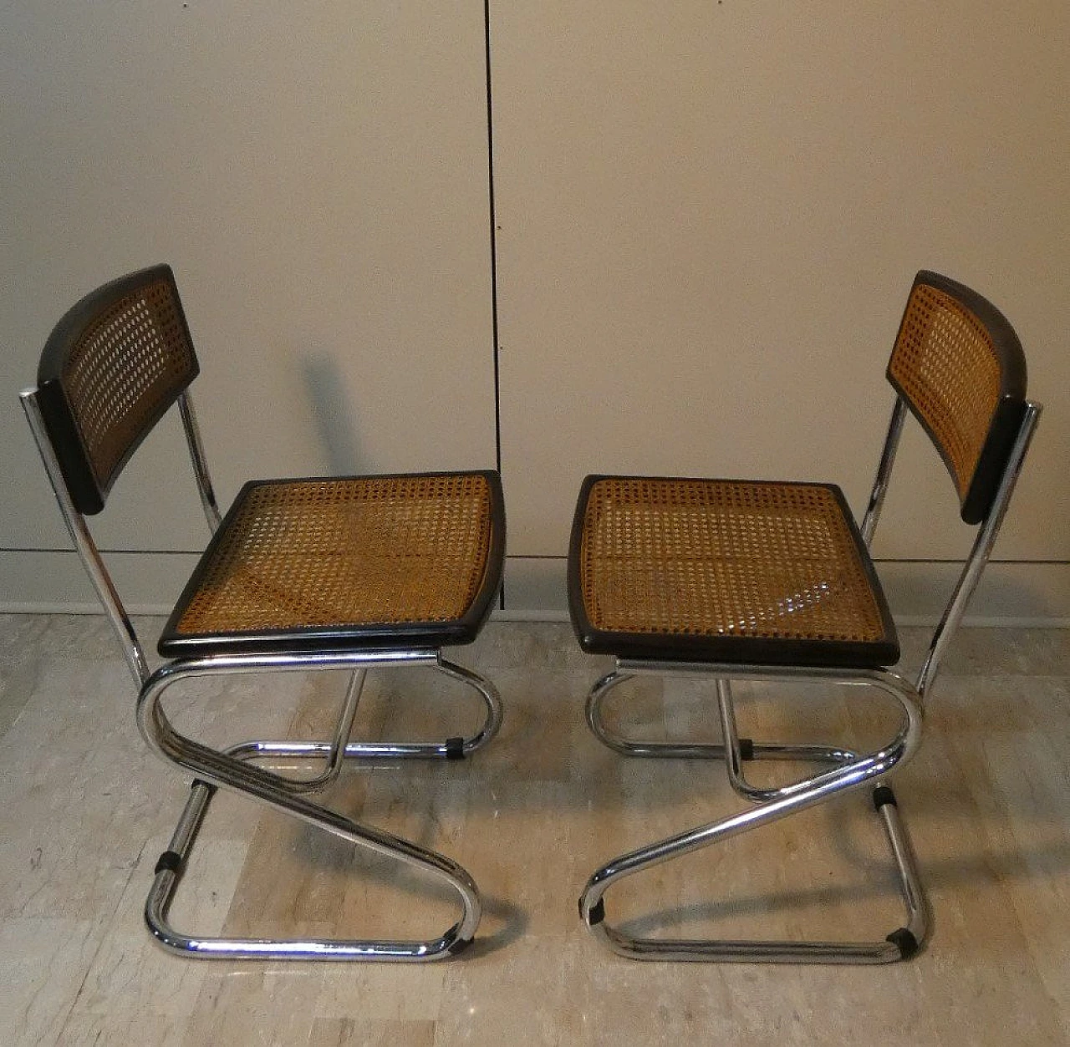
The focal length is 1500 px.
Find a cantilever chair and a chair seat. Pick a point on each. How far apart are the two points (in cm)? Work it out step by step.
Cantilever chair: at (274, 592), depth: about 186.4 cm
Chair seat: at (344, 568), depth: about 190.8 cm
Gap in the image plane: about 8.7 cm
Depth gap = 190.8 - 186.4 = 4.4 cm
Total distance = sqrt(gap in the image plane^2 + depth gap^2) = sqrt(8.7^2 + 4.4^2) = 9.7 cm
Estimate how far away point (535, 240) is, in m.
2.176
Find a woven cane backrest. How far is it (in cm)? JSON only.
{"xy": [961, 383], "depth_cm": 178.4}
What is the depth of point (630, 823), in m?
2.116
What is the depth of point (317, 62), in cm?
206.7
